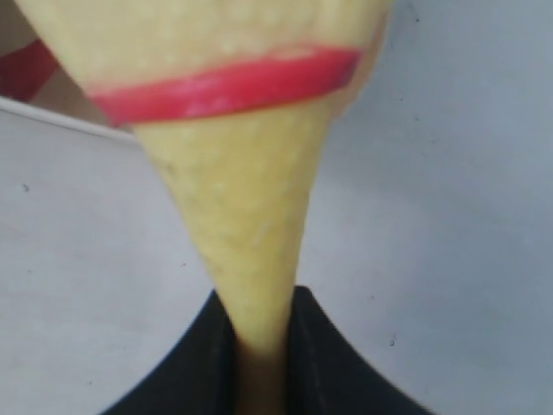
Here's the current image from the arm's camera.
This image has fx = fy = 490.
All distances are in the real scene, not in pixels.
The estimated distance from the spot at pixel <200, 376> to the spot at pixel <143, 264> is twenty-one centimetres.
The distance from the camera to the spot at pixel <527, 409> is forty-two centimetres.
Measured from the camera, the spot at pixel <282, 215> is nine centimetres away.
The actual distance between the spot at pixel <349, 222> and the spot at pixel <233, 79> is close to twenty-seven centimetres.
The spot at pixel <233, 79> appears at a camera distance of seven centimetres.
